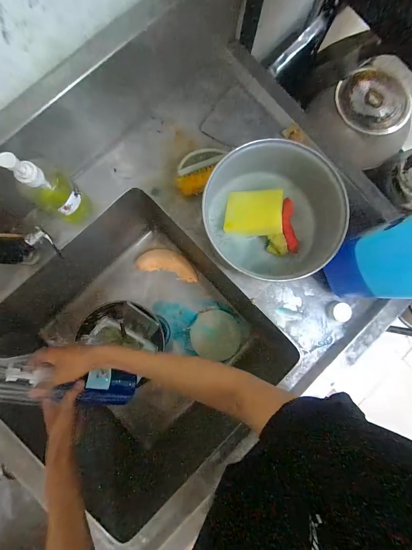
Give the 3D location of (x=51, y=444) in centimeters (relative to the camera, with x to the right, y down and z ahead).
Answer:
(-24.4, 26.7, 40.1)

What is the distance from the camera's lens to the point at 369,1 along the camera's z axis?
652 mm

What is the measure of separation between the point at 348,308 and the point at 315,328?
79 mm

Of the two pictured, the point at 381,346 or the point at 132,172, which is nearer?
the point at 132,172

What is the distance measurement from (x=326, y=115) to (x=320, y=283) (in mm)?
519

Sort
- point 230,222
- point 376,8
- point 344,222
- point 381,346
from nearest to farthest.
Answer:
point 344,222
point 230,222
point 376,8
point 381,346

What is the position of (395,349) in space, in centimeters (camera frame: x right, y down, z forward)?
(110.1, 43.6, 148.4)

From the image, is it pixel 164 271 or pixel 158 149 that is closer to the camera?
pixel 158 149

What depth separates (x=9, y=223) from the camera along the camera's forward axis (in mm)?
432

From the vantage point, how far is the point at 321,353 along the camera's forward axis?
0.534 meters

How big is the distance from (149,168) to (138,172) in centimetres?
2.5

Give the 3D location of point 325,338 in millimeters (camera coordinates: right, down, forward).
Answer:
(251, 133, 534)

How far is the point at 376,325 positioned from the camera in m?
0.539

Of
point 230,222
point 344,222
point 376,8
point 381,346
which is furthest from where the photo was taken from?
point 381,346

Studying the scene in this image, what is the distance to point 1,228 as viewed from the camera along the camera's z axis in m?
0.422

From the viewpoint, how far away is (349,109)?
71.0cm

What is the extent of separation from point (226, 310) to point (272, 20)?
31.44 inches

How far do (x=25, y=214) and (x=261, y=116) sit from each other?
0.520 metres

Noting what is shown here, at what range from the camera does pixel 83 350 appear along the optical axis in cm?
46.3

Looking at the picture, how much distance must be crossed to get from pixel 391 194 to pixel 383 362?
1.233m

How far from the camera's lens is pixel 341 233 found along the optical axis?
0.428m

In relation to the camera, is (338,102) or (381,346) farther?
(381,346)

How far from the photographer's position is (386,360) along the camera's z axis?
1536 mm
